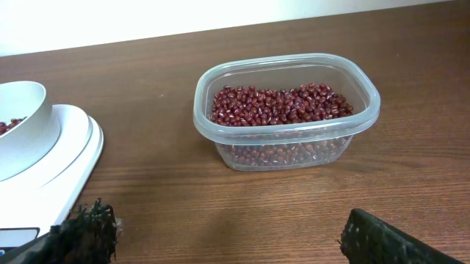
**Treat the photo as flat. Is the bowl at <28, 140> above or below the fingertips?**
Above

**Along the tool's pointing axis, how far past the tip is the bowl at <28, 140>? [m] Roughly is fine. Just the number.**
0.12

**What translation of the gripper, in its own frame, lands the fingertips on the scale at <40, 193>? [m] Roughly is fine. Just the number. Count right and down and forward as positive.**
[-0.19, 0.08, 0.11]

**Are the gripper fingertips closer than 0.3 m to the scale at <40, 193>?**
Yep

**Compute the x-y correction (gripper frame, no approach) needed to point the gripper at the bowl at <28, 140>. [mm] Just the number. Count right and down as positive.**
[-188, 26]

